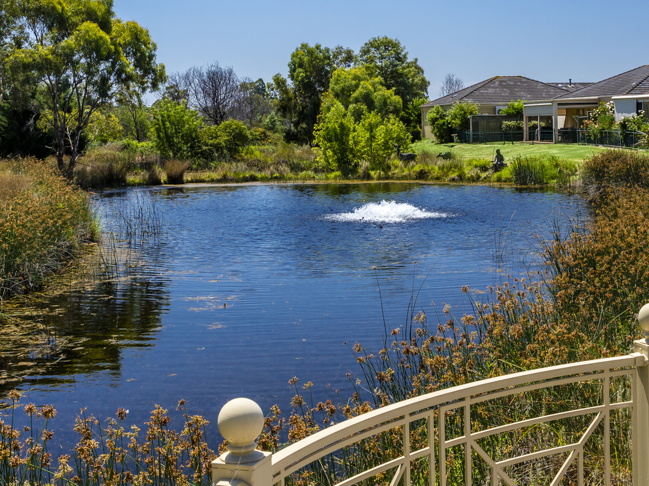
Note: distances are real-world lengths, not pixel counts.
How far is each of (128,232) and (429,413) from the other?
19.4 m

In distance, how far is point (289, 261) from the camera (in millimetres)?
17840

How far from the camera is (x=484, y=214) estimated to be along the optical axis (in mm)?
23795

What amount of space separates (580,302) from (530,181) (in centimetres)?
2390

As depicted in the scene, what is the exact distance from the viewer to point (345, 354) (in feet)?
33.7

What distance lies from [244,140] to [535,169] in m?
18.2

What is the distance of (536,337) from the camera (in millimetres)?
7085

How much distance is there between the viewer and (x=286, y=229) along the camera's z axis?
22.9 metres

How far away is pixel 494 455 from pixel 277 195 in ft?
87.3

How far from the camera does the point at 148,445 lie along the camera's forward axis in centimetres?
530

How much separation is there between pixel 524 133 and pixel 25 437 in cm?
4544

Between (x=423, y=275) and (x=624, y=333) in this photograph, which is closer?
(x=624, y=333)

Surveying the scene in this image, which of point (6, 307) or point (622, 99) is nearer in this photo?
point (6, 307)

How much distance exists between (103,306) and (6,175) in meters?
11.3

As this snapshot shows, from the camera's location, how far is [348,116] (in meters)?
38.5

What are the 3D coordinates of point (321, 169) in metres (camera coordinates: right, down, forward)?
(0.02, -3.55, 38.79)

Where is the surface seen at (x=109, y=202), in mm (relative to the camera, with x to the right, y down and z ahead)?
(-7306, -1573, 30116)

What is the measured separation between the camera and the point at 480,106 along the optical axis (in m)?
59.1

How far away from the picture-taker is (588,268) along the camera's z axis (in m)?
9.95

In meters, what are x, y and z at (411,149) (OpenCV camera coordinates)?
(4.90, -5.24, 44.49)

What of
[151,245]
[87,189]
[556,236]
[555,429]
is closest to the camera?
[555,429]

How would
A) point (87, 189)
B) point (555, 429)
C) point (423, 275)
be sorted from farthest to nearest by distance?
point (87, 189), point (423, 275), point (555, 429)

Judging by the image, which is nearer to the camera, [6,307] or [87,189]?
[6,307]
